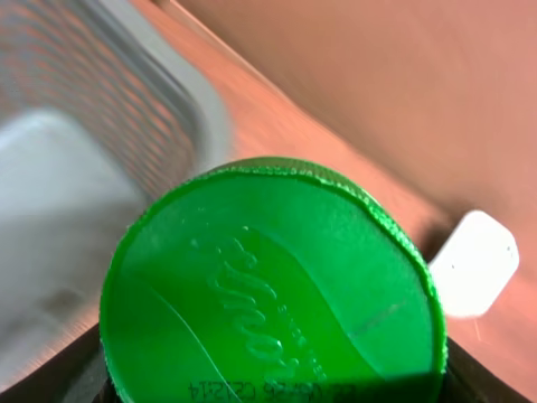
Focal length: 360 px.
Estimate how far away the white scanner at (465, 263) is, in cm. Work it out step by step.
Physical span ≈ 10.8 cm
Edges: (442, 247), (503, 290)
Span in pixels = √((503 − 442)² + (290 − 247)²) = 75 px
Depth = focal length × physical span / span in pixels = 360 × 10.8 / 75 = 51.8 cm
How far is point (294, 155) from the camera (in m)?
0.584
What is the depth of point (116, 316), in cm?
6.6
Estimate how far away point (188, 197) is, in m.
0.065
